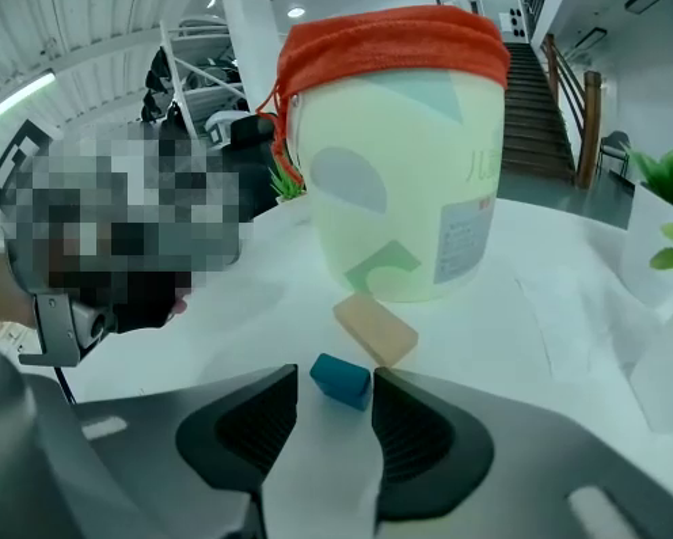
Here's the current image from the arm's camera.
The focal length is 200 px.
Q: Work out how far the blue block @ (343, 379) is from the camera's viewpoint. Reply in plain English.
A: Relative to the camera, the blue block @ (343, 379) sits at a depth of 9.7cm.
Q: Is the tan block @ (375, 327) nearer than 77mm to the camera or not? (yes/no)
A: no
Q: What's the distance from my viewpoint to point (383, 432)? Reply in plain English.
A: The camera is separated from point (383, 432) by 9.2cm.
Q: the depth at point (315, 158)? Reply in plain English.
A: The depth of point (315, 158) is 12.5cm.
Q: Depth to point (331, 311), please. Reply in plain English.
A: The distance from the camera to point (331, 311) is 17.5cm.
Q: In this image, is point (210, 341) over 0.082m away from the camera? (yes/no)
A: yes
